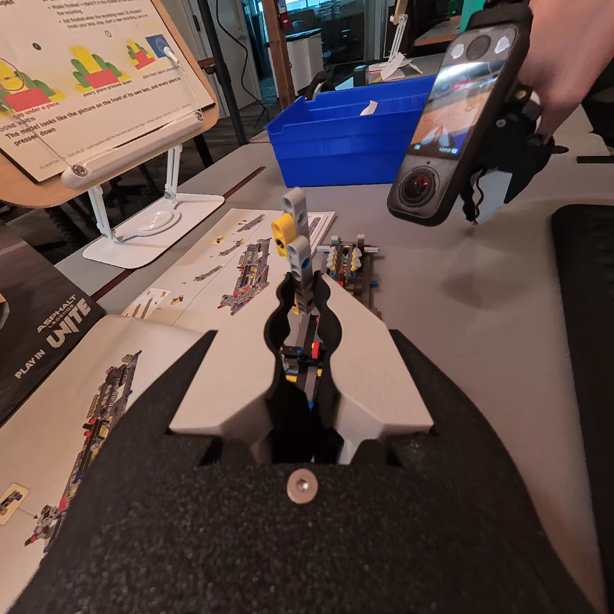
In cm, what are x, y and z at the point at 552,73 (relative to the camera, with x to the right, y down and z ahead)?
(16.5, -15.7, 17.3)

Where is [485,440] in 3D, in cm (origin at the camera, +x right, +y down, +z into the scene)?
(4.3, 3.2, 6.1)

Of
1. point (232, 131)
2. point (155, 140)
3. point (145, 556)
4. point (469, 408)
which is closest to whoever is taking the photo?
point (145, 556)

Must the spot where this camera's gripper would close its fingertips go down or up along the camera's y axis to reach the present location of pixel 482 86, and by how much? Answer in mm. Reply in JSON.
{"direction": "up", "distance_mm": 117}

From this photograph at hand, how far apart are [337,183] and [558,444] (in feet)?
1.434

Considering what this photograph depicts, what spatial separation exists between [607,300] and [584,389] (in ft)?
0.274

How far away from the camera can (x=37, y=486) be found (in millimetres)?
194

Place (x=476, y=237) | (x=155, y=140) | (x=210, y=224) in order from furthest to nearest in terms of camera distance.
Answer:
(x=210, y=224), (x=155, y=140), (x=476, y=237)

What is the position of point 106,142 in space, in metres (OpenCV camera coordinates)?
(-0.239, -0.197, 0.307)

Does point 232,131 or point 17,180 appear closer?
point 17,180

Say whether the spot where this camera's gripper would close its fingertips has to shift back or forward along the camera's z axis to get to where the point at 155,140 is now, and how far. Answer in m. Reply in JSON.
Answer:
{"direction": "forward", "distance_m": 0.180}

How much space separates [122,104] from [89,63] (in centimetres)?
4.5

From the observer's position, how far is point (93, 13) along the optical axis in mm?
306

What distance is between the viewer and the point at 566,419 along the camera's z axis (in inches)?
6.72

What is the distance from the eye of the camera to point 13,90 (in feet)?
0.842

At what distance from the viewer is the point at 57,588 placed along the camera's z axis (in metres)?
0.040

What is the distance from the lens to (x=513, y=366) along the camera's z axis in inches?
7.86

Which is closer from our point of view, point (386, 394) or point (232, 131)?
point (386, 394)

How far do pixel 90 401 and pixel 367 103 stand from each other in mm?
642

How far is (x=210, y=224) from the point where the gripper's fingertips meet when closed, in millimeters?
354

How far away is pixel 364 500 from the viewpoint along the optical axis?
0.048 metres

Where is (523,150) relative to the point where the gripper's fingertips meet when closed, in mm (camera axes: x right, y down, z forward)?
(158, -100, 36)

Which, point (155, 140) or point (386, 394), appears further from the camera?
point (155, 140)

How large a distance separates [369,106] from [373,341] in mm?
502

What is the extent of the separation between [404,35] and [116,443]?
12.084 ft

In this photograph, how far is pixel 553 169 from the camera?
1.246 feet

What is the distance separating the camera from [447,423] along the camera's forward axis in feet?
0.214
